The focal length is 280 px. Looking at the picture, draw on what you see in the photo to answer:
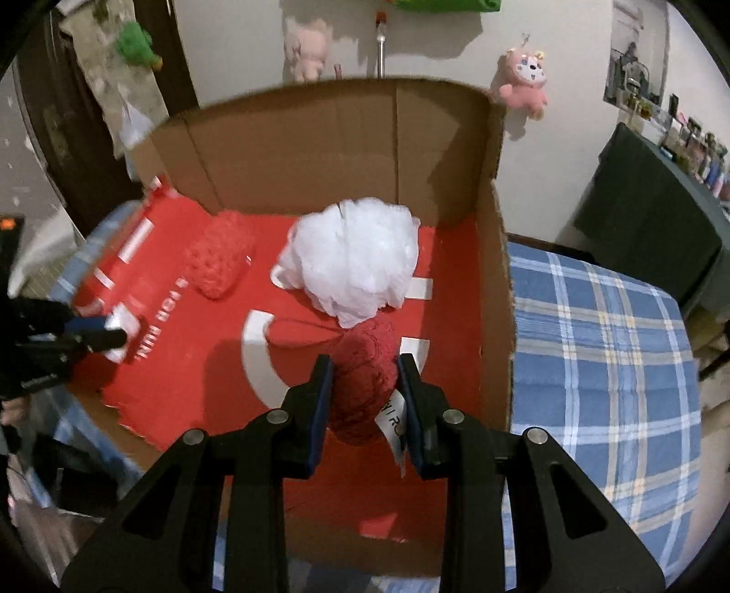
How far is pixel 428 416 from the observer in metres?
0.07

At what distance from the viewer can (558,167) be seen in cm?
83.7

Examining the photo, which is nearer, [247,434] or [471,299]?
[247,434]

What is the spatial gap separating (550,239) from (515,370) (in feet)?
4.14

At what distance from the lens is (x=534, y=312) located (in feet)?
0.64

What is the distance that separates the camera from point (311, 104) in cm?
18.3

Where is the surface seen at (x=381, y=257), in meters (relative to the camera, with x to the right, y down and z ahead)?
(0.011, -0.020, 0.168)

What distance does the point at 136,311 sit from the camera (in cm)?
21.9

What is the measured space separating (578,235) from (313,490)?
1427mm

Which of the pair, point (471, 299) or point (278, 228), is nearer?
point (471, 299)

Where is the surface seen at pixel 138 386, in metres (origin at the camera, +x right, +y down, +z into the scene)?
(-0.194, 0.083, 0.175)

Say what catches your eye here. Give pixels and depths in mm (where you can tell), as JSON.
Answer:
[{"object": "blue plaid cloth", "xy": [602, 346], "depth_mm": 167}, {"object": "red mesh puff", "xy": [219, 262]}, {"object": "white mesh puff", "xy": [353, 262]}, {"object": "dark red soft ball", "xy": [362, 378], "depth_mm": 103}]

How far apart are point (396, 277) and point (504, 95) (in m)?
0.88

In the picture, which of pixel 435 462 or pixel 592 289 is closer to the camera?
pixel 435 462

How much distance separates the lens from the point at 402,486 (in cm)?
13.0

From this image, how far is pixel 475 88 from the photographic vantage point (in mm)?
143

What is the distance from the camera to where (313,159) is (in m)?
0.23

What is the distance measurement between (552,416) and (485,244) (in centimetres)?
12.8
